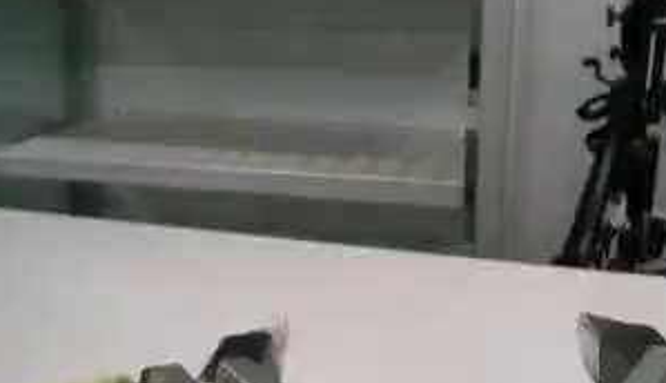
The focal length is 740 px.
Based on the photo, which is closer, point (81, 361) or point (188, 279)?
point (81, 361)

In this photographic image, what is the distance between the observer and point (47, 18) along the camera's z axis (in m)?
1.590

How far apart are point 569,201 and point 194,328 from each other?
1202 millimetres

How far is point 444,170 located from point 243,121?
1.749ft

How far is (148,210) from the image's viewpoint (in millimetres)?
1705

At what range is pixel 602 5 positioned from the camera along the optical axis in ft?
4.819

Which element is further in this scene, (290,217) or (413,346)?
(290,217)

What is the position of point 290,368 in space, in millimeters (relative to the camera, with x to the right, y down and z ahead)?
(-25, 111, 470)

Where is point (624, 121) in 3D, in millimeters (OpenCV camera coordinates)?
(449, -108, 1088)

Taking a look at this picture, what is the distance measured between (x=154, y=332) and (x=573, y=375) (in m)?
0.284

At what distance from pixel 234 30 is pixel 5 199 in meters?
0.563

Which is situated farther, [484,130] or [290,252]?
[484,130]

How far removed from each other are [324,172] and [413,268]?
58.5cm

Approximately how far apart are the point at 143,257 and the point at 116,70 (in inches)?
43.19

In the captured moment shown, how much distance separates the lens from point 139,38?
164.3 cm

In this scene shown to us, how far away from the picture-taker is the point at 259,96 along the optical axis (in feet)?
5.226

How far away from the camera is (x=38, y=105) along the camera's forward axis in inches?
62.54

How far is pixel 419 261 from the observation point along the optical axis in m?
0.647

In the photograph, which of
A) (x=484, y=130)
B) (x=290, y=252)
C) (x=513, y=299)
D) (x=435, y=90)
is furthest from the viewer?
(x=435, y=90)

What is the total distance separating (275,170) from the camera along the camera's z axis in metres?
1.226

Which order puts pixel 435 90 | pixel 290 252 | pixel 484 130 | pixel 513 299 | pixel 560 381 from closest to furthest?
1. pixel 560 381
2. pixel 513 299
3. pixel 290 252
4. pixel 484 130
5. pixel 435 90

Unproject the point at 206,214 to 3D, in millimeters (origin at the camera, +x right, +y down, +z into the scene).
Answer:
(-272, 51, 1664)

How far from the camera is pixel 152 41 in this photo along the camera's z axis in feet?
5.366
